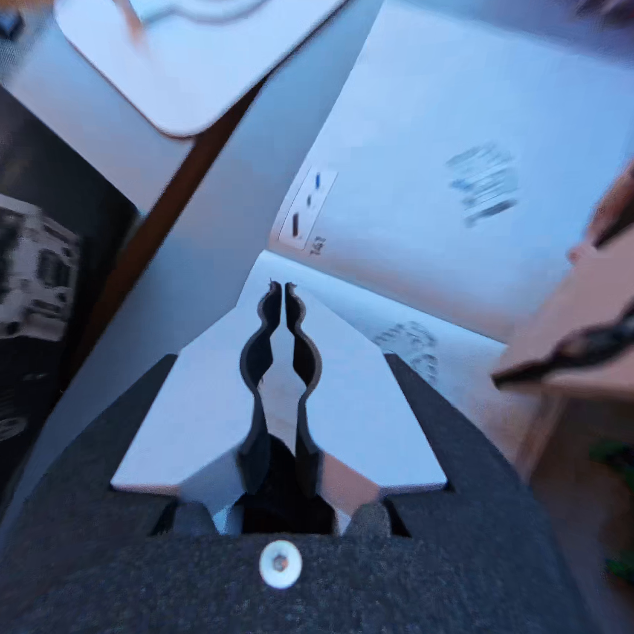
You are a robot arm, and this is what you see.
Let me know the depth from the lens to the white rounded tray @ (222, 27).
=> 23.9 cm
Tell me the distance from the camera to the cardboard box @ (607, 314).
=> 12.6 cm
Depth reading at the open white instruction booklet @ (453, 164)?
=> 21.6 cm
